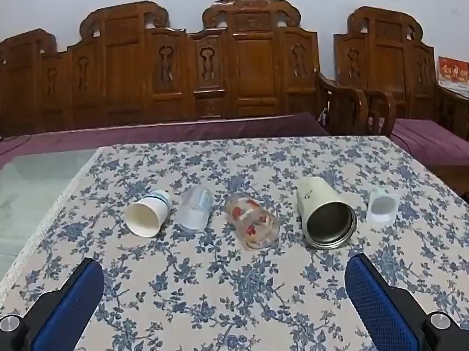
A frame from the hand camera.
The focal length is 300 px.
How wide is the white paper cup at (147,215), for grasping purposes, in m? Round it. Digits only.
0.07

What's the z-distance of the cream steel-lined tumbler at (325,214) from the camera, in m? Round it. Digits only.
0.48

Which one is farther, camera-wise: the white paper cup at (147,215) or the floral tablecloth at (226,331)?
white paper cup

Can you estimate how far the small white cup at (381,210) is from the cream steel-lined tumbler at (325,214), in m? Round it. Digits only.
0.15

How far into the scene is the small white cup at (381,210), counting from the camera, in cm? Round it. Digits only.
52

